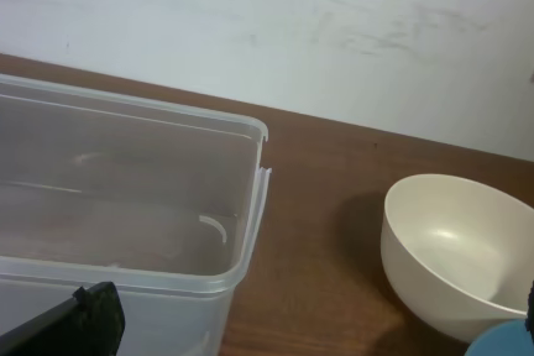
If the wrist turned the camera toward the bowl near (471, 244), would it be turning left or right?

right

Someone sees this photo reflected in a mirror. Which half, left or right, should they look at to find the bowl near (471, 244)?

left

